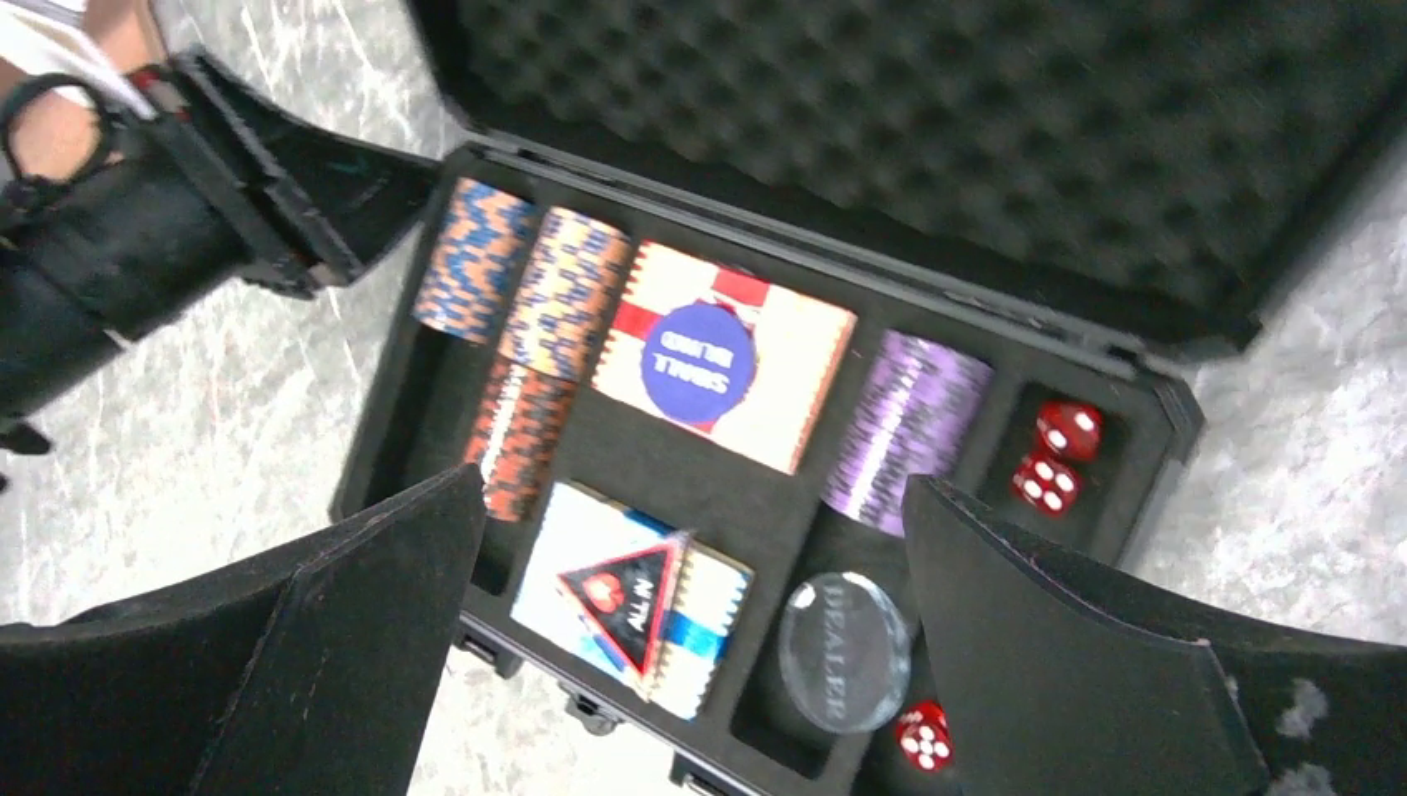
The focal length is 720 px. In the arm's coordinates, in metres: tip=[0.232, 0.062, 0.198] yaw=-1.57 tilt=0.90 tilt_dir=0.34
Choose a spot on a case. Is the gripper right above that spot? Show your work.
Case: at (390, 392)
Where the gripper would land: (837, 430)
Gap right in the image ≈ -0.218 m
Gap up in the image ≈ 0.012 m
Image right, in the arm's axes = (cos(yaw), sin(yaw)) = (cos(-1.57), sin(-1.57)) = (0.001, -1.000)
Image up, in the arm's axes = (-sin(yaw), cos(yaw)) = (1.000, 0.001)
Move = gap right × image right + gap up × image up = -0.218 × (0.001, -1.000) + 0.012 × (1.000, 0.001) = (0.012, 0.218) m
New position = tip + move = (0.232, 0.062) + (0.012, 0.218) = (0.244, 0.280) m
Length of the move = √(0.012² + 0.218²) = 0.218 m
Lined up (within 0.02 m)? 0.218 ≥ 0.02, so no
